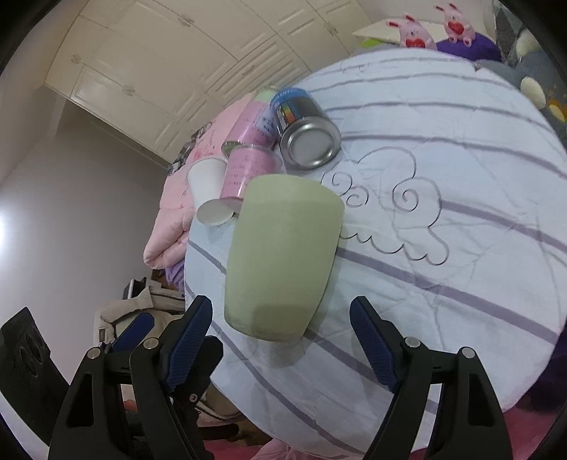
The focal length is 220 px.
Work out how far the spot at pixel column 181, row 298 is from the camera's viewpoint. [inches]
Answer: 31.8
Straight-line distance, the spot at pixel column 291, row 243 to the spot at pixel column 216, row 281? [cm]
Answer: 16.6
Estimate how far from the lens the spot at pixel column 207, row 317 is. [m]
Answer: 0.107
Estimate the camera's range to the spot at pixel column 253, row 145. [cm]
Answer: 22.9
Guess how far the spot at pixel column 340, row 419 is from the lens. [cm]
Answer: 10.8
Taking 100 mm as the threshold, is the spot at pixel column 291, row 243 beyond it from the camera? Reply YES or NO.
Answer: YES
